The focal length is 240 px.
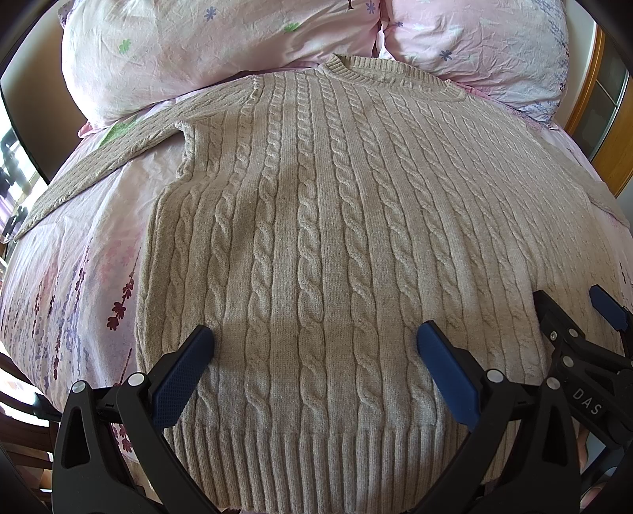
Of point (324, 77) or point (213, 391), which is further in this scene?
point (324, 77)

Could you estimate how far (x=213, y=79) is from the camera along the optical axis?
0.270 meters

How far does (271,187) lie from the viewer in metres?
0.145

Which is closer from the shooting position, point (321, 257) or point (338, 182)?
point (321, 257)

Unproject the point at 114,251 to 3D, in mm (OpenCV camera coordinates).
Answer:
(-148, -5, 135)

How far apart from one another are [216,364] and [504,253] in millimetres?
182

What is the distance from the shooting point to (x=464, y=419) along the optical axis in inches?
2.22

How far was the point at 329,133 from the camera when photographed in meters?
0.187

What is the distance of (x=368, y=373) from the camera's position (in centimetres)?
9.9

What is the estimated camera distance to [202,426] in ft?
0.280

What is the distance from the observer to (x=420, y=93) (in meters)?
0.256

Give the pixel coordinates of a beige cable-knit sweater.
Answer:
(316, 237)

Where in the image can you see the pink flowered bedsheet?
(67, 277)

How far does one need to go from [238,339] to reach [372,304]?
6.6cm

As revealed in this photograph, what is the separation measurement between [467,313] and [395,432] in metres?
0.071

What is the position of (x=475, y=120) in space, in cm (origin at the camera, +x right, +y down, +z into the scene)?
(20.6, -17.8, 22.8)

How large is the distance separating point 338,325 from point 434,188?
0.386ft

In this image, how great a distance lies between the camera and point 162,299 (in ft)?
0.352

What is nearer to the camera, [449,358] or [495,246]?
[449,358]
